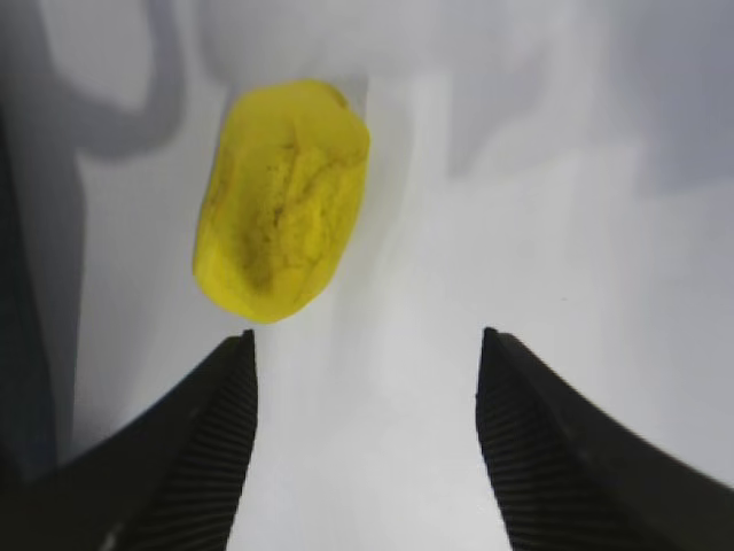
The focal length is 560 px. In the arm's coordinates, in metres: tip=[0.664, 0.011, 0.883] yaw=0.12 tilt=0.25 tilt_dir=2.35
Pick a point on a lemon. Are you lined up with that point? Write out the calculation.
Lemon: pixel (283, 214)
Going straight down, the gripper lands at: (391, 285)
Offset right in the picture ≈ -0.022 m
Offset up in the picture ≈ 0.031 m
Picture right, in the arm's axes = (cos(yaw), sin(yaw)) = (cos(0.12), sin(0.12)) = (0.993, 0.120)
Picture up, in the arm's axes = (-sin(yaw), cos(yaw)) = (-0.120, 0.993)
Move = offset right × picture right + offset up × picture up = -0.022 × (0.993, 0.120) + 0.031 × (-0.120, 0.993) = (-0.026, 0.028) m
Goal = tip + move = (0.664, 0.011) + (-0.026, 0.028) = (0.638, 0.039) m
Distance to move = √((-0.026)² + 0.028²) = 0.038 m
Lined up (within 0.02 m)? 0.038 ≥ 0.02, so no
